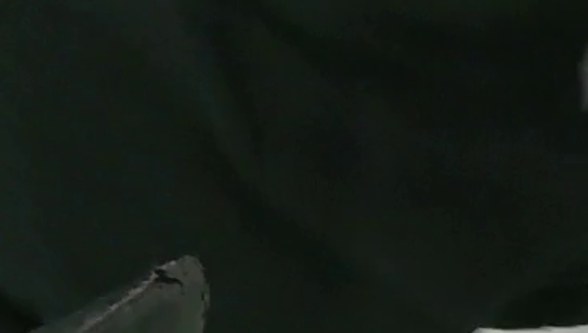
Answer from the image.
**Question:** Has the spot at pixel (x=393, y=280) got more than 190 mm of space between it and the camera? Answer yes or no.
**Answer:** Yes.

**Question:** The spot at pixel (x=486, y=98) is how far from the spot at pixel (x=504, y=218)? Use mm.
**Answer:** Just about 50 mm.

**Question:** What distance is the spot at pixel (x=504, y=218) from the camera at? Use mm.
**Answer:** It's 272 mm away.

**Question:** Where along the depth axis is the spot at pixel (x=486, y=98), counting from the camera? Use mm.
**Answer:** Depth: 283 mm.

**Question:** Of the spot at pixel (x=78, y=10) and the spot at pixel (x=496, y=272), which has the smaller depth?
**Answer:** Should be the spot at pixel (x=496, y=272).

**Question:** depth of the spot at pixel (x=47, y=231)
Use mm.
**Answer:** 319 mm.

